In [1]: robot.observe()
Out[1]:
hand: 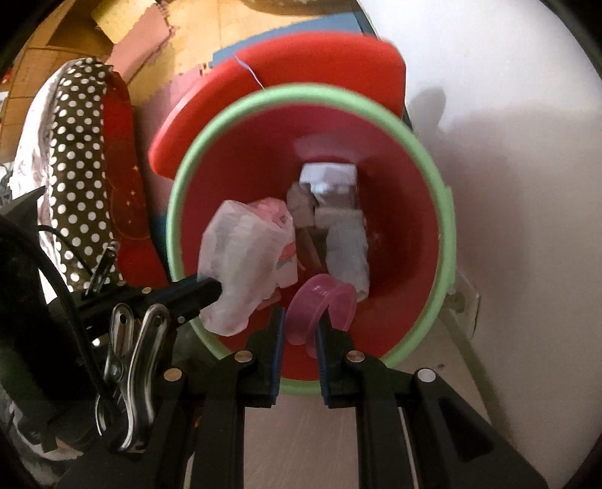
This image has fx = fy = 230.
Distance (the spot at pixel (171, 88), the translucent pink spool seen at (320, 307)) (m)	1.04
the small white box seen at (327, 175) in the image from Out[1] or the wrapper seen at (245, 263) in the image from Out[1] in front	wrapper
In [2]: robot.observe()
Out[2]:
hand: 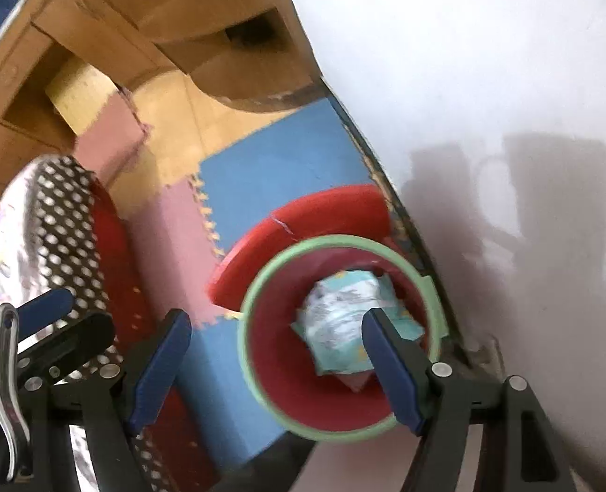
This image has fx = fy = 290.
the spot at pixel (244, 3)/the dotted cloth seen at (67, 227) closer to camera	spot at pixel (244, 3)
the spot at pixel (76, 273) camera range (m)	0.65
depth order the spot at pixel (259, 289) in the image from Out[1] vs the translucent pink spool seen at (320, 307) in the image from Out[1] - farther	spot at pixel (259, 289) in the image from Out[1]
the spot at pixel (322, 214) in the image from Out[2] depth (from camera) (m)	0.37
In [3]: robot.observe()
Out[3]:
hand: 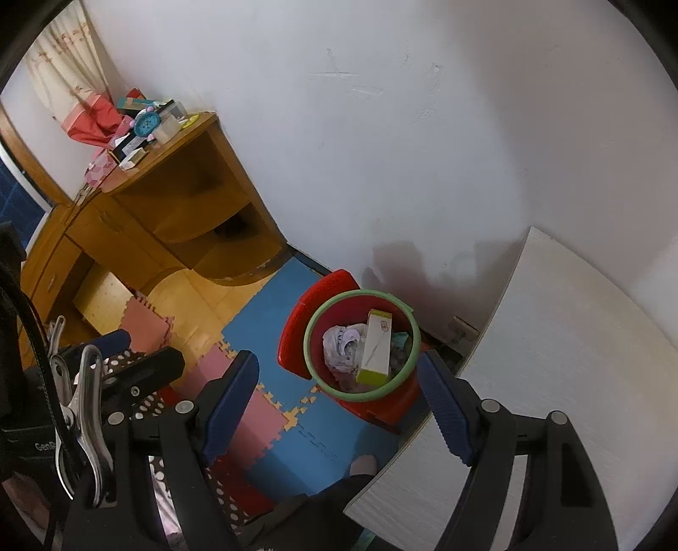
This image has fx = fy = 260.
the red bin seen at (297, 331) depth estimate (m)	0.55
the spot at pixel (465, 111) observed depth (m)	0.21
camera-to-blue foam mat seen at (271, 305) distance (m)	1.08
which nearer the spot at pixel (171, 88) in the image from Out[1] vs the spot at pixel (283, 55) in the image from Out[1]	spot at pixel (283, 55) in the image from Out[1]
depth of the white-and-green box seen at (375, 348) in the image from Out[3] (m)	0.46
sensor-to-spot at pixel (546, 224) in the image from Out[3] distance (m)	0.23
